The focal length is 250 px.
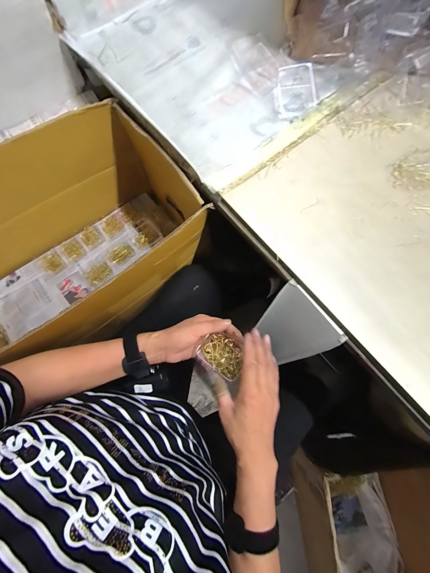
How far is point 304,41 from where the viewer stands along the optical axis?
20.03 inches

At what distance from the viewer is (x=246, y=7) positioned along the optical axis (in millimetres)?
547

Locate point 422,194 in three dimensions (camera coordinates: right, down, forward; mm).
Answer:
(353, -156, 423)

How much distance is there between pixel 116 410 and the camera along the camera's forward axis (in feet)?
1.074

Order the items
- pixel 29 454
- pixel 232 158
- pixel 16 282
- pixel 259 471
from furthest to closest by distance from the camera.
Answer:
pixel 16 282 → pixel 232 158 → pixel 259 471 → pixel 29 454

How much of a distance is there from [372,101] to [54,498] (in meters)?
0.745

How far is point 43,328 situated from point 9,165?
1.246 feet

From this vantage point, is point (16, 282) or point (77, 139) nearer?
point (77, 139)

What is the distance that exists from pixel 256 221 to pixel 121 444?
36.3cm

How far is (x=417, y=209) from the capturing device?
0.415 meters

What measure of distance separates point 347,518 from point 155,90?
1.520 meters

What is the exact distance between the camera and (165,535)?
0.214 metres

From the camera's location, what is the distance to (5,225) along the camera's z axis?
617 mm

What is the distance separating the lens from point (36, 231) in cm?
68.0

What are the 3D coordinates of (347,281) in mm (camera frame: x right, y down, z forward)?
(204, -8, 380)

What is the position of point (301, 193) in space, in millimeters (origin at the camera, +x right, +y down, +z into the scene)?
(150, -160, 428)

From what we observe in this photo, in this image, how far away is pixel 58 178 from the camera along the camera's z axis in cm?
60.6

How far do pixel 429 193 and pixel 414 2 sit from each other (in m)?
0.332

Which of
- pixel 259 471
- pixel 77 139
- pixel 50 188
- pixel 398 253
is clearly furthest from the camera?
pixel 50 188

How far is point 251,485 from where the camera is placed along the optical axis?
1.041 feet

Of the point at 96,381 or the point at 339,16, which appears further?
the point at 339,16

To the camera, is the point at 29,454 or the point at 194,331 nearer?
the point at 29,454

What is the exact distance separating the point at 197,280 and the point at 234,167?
0.801 feet
